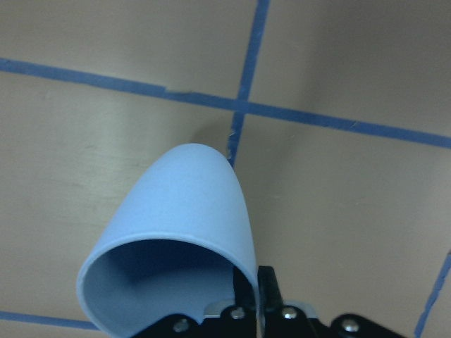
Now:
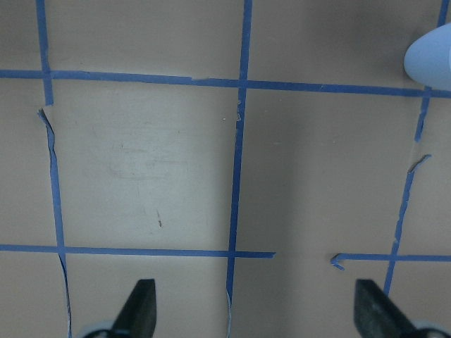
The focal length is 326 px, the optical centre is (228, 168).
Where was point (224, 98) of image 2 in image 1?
[210, 125]
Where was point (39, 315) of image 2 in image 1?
out of view
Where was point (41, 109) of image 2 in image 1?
out of view
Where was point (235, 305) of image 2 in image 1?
out of view
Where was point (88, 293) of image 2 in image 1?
out of view
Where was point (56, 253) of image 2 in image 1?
out of view
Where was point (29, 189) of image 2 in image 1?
out of view
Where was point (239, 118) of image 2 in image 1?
[228, 156]
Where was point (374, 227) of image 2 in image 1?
hidden
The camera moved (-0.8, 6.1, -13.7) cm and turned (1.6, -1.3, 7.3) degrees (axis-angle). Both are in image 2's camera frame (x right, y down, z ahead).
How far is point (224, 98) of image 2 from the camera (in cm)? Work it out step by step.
In image 1: (210, 125)
Lens distortion: small
With the camera's turn undone = (210, 125) rotated by (-1.6, 1.3, -7.3) degrees = (213, 136)
Parallax in y = 136 - 98 = 38 px
Pixels from centre = 136 - 168 = -32 px
Depth = (focal length × move down - pixels from centre × move ahead) / parallax = (326 × 6.1 - (-32) × (-13.7)) / 38 = (1988.6 - 438.4) / 38 = 1550.2 / 38 = 40.8 cm
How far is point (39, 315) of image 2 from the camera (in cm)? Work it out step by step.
In image 1: out of view, so can't triangulate
Depth ≈ 48.9 cm
